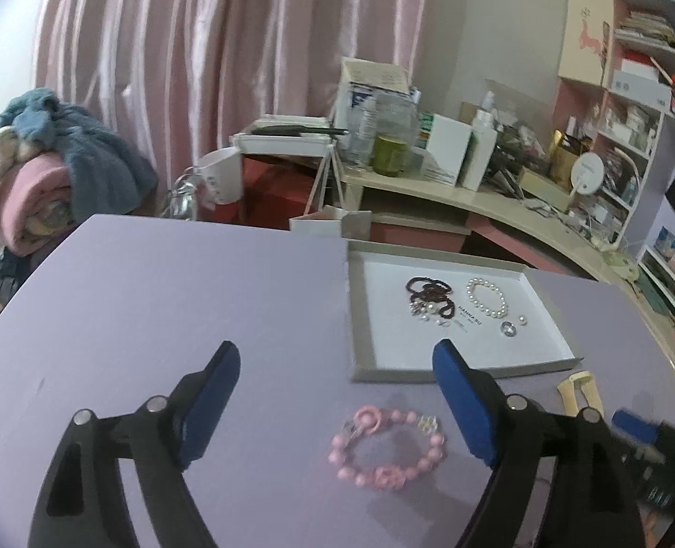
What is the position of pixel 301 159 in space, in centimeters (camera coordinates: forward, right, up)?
(77.1, -10.1, 32.3)

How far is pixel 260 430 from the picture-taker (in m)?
0.194

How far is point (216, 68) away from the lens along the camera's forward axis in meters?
0.703

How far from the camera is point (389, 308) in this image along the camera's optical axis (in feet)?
1.057

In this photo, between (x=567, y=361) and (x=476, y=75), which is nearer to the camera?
(x=567, y=361)

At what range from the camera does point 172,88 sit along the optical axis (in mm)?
713

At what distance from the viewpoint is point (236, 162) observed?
0.559 m

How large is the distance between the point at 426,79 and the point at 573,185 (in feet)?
2.228

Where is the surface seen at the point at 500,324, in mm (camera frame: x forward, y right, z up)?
(322, 206, -64)

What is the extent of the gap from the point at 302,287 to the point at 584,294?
20.99 inches

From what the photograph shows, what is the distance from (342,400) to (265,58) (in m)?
1.001

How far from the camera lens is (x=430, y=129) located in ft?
2.384

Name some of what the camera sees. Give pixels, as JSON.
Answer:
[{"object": "pink beaded bracelet", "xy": [388, 449]}, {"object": "shallow grey-rimmed white tray", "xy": [356, 321]}, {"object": "small silver ring", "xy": [509, 328]}, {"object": "dark red bead bracelet", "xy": [431, 295]}, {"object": "white pearl bracelet", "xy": [486, 296]}]

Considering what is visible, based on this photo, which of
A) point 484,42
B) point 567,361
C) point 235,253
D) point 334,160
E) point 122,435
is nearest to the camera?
point 122,435

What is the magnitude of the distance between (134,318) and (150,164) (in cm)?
93.9

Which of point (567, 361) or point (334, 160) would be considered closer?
point (567, 361)

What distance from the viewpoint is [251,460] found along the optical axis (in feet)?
0.568

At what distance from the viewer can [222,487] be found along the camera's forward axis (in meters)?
0.151
